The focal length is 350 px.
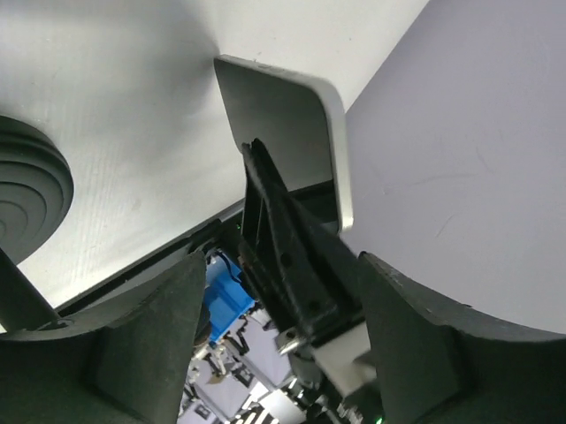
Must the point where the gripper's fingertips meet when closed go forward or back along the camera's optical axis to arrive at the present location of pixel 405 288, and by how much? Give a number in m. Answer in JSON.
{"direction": "back", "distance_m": 0.050}

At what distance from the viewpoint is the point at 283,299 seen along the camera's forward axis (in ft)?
0.746

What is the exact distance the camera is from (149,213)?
0.329 meters

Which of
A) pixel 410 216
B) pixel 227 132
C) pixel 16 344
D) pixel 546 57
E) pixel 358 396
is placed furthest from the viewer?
pixel 410 216

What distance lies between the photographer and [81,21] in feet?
0.463

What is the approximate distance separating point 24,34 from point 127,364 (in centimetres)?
13.0

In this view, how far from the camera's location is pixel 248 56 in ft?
0.847

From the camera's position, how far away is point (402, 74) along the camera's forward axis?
0.651 m

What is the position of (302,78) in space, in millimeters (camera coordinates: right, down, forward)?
(8, -60, 148)

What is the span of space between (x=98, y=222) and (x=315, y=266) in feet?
0.566

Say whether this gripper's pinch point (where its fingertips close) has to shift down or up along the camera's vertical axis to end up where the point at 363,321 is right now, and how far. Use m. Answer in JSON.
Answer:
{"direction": "down", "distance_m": 0.049}

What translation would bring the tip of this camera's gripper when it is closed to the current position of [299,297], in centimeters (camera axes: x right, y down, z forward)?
(1.0, 3.2, 6.3)

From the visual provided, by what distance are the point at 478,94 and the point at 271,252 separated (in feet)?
1.827

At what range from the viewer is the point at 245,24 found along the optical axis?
0.226 meters

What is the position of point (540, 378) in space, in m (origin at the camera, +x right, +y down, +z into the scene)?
(0.034, 0.021, 0.046)

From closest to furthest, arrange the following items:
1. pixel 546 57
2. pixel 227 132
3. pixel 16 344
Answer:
pixel 16 344 → pixel 227 132 → pixel 546 57

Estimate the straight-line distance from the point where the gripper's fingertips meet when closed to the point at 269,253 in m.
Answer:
0.100

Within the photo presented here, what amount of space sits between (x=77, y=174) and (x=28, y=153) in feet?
0.190

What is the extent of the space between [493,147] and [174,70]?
2.022ft

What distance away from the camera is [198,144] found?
30.1 centimetres

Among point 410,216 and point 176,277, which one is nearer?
point 176,277

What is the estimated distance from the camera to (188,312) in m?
0.119

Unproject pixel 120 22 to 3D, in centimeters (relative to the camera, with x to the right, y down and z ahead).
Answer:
(-7.4, -8.8, 15.5)

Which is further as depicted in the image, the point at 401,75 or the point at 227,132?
the point at 401,75

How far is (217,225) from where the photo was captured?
54.5cm

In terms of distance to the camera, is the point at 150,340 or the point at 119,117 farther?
the point at 119,117

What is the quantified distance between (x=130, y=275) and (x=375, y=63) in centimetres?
48.9
